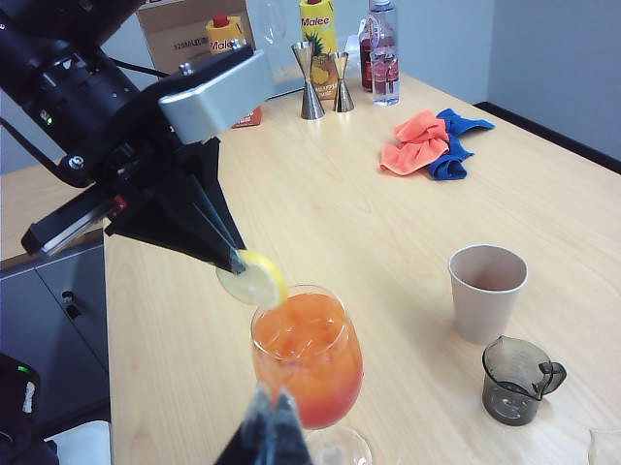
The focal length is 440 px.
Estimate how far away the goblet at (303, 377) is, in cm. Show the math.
Physical span ≈ 6.8 cm
Endpoints: (263, 381), (362, 372)
Span in pixels = sqrt((362 - 263)^2 + (381 - 372)^2) = 99 px
Depth = focal length * physical span / span in pixels = 440 * 6.8 / 99 = 30.2 cm
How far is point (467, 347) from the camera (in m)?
0.492
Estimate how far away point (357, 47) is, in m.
1.166
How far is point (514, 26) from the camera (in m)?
2.249
